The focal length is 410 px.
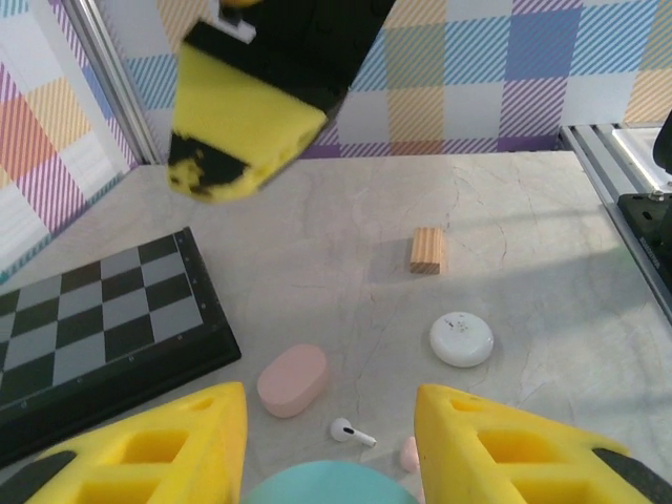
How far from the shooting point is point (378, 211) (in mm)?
517

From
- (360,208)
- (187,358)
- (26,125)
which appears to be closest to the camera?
(187,358)

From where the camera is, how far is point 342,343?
0.361 metres

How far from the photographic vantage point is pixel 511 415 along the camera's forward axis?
7.1 centimetres

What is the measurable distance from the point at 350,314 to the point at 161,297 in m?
0.176

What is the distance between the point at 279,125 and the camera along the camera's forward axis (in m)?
0.145

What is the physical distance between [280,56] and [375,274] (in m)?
0.293

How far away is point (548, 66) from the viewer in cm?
58.9

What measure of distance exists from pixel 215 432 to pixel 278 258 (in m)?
0.405

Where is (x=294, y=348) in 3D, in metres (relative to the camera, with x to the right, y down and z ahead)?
(-0.029, 0.077, 0.334)

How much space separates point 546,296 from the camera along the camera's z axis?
0.371 m

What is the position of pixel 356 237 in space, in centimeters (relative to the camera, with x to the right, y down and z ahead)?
(3.1, -1.8, 48.1)

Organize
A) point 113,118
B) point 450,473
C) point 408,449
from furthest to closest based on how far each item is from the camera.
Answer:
point 113,118, point 408,449, point 450,473

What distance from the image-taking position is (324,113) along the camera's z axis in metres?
0.156

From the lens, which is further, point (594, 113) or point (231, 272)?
point (594, 113)

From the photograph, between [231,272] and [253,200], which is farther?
[253,200]

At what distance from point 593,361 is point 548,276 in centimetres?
9.7

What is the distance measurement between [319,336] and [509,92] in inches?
19.37

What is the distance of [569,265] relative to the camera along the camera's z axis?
39.8 centimetres

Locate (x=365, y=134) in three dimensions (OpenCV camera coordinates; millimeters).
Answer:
(62, -203, 708)

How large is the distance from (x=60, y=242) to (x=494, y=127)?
670mm

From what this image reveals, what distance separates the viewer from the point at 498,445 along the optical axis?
0.220 ft

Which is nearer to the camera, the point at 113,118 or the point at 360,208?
the point at 360,208
